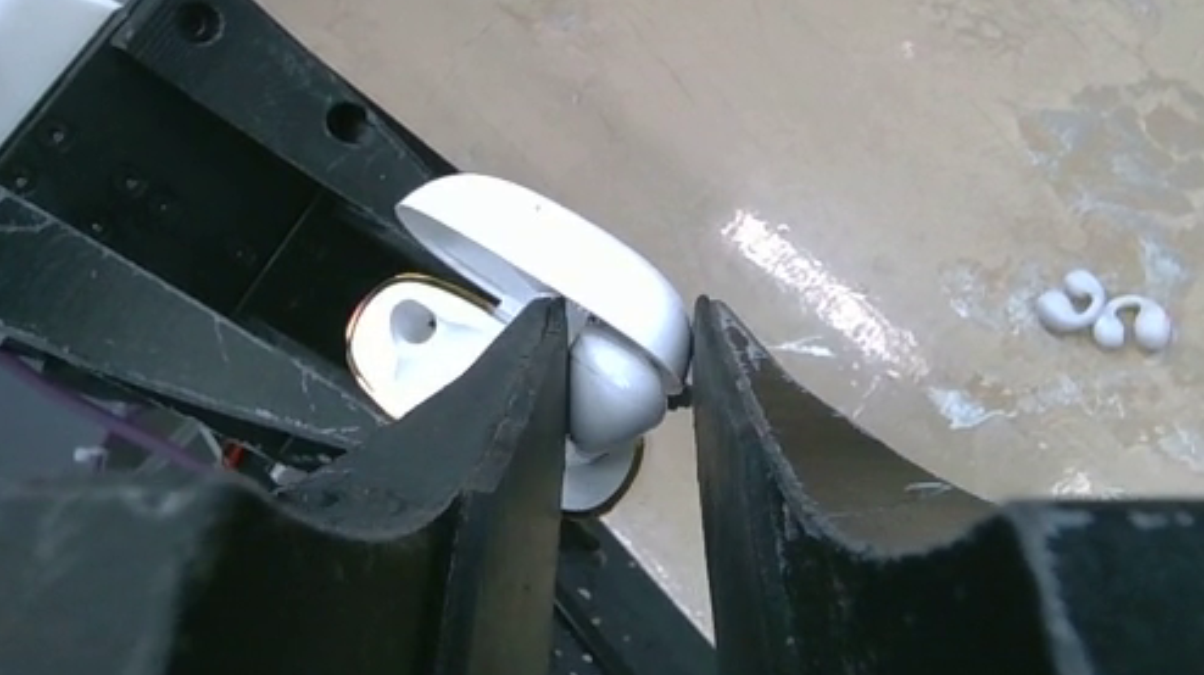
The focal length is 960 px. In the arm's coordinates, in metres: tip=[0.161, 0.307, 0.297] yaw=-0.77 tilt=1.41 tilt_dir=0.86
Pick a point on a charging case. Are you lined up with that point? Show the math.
Charging case: pixel (415, 335)
Spot straight below the gripper: (880, 585)
Offset right in the image ≈ -0.039 m
Offset up in the image ≈ 0.003 m
Image right, in the arm's axes = (cos(yaw), sin(yaw)) = (cos(-0.77), sin(-0.77)) = (0.718, -0.696)
Image up, in the arm's axes = (-sin(yaw), cos(yaw)) = (0.696, 0.718)
Move = offset right × image right + offset up × image up = -0.039 × (0.718, -0.696) + 0.003 × (0.696, 0.718) = (-0.026, 0.029) m
Target = tip + move = (0.161, 0.307) + (-0.026, 0.029) = (0.135, 0.336) m
Length of the move = √((-0.026)² + 0.029²) = 0.039 m
Lined up (within 0.02 m)? 0.039 ≥ 0.02, so no
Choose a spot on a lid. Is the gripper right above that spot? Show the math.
Lid: pixel (498, 232)
Spot straight below the gripper: (880, 585)
Offset right in the image ≈ -0.016 m
Offset up in the image ≈ 0.011 m
Image right, in the arm's axes = (cos(yaw), sin(yaw)) = (cos(-0.77), sin(-0.77)) = (0.718, -0.696)
Image up, in the arm's axes = (-sin(yaw), cos(yaw)) = (0.696, 0.718)
Move = offset right × image right + offset up × image up = -0.016 × (0.718, -0.696) + 0.011 × (0.696, 0.718) = (-0.004, 0.019) m
Target = tip + move = (0.161, 0.307) + (-0.004, 0.019) = (0.157, 0.326) m
Length of the move = √((-0.004)² + 0.019²) = 0.019 m
Lined up (within 0.02 m)? 0.019 < 0.02, so yes
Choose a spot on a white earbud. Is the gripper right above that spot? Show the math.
White earbud: pixel (1071, 310)
Spot straight below the gripper: (880, 585)
Offset right in the image ≈ 0.090 m
Offset up in the image ≈ 0.098 m
Image right, in the arm's axes = (cos(yaw), sin(yaw)) = (cos(-0.77), sin(-0.77)) = (0.718, -0.696)
Image up, in the arm's axes = (-sin(yaw), cos(yaw)) = (0.696, 0.718)
Move = offset right × image right + offset up × image up = 0.090 × (0.718, -0.696) + 0.098 × (0.696, 0.718) = (0.133, 0.008) m
Target = tip + move = (0.161, 0.307) + (0.133, 0.008) = (0.294, 0.315) m
Length of the move = √(0.133² + 0.008²) = 0.133 m
Lined up (within 0.02 m)? 0.133 ≥ 0.02, so no
